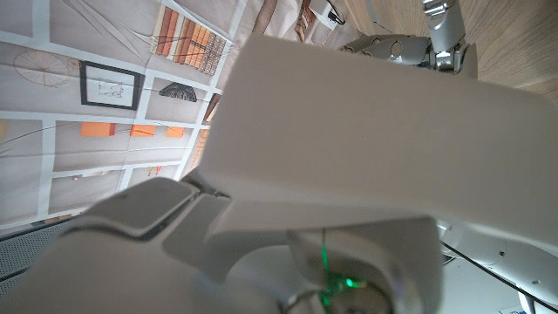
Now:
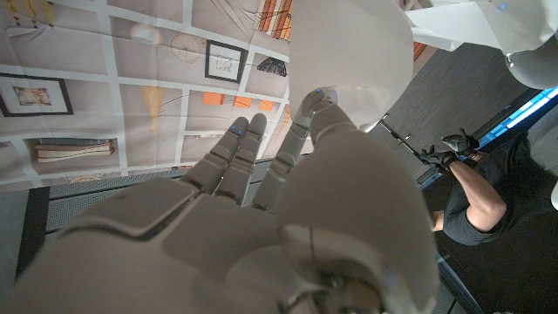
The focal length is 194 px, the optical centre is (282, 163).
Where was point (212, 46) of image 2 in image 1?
[89, 68]
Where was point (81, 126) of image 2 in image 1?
out of view
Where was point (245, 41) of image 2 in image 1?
[139, 65]
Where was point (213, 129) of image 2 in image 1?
[102, 165]
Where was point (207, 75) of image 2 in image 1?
[85, 102]
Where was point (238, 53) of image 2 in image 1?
[131, 77]
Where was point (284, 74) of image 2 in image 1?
[194, 99]
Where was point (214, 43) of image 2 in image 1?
[91, 64]
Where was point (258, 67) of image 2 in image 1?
[160, 93]
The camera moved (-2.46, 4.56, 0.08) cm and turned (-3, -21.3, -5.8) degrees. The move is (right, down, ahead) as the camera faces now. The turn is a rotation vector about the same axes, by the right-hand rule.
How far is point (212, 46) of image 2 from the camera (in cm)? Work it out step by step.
In image 1: (89, 68)
Lens distortion: small, but non-square pixels can throw off triangulation
Depth ≈ 51.2 cm
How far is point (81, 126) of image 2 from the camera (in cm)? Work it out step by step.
In image 1: out of view, so can't triangulate
Depth ≈ 51.1 cm
